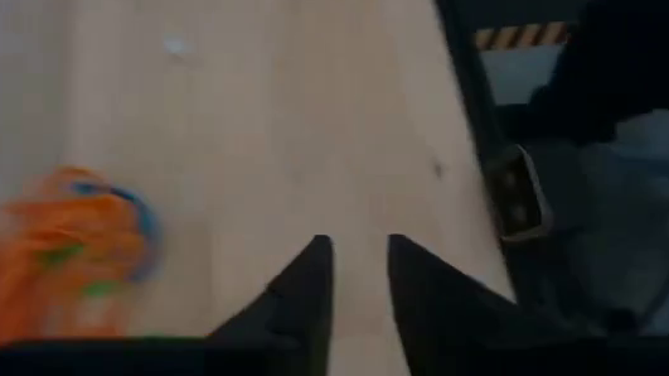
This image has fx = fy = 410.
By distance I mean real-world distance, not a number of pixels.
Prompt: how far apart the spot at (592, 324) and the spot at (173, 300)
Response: 22.4 centimetres

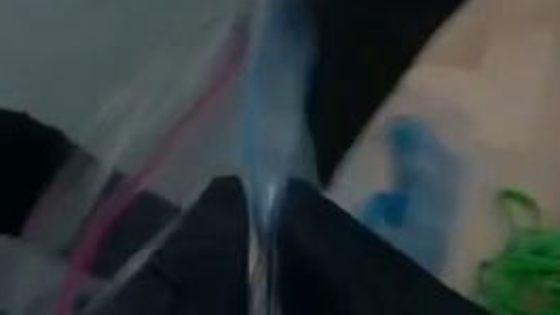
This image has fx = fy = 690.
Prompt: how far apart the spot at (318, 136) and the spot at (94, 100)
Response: 151.6 centimetres

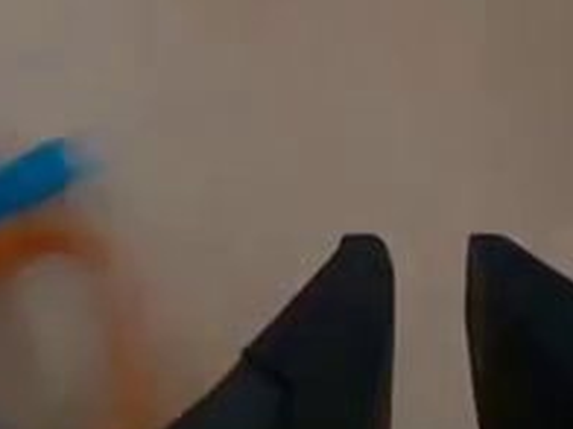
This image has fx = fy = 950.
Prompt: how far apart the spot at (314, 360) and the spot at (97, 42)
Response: 10.8 centimetres

